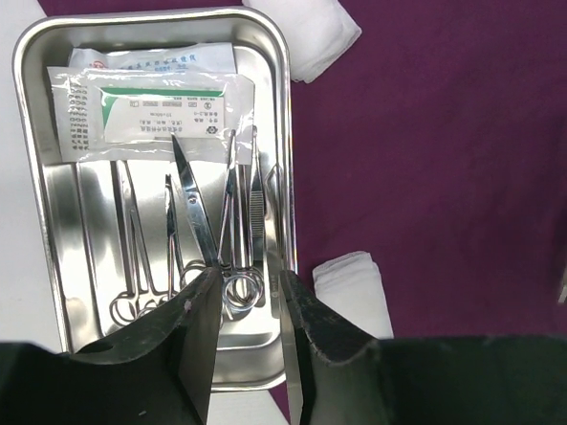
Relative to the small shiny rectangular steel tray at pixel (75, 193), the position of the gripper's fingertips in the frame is lower.
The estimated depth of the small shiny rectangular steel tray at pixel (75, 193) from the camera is 0.267 m.
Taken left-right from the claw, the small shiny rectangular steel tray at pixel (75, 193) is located 0.129 m to the left.
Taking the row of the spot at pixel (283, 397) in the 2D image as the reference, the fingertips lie above it.
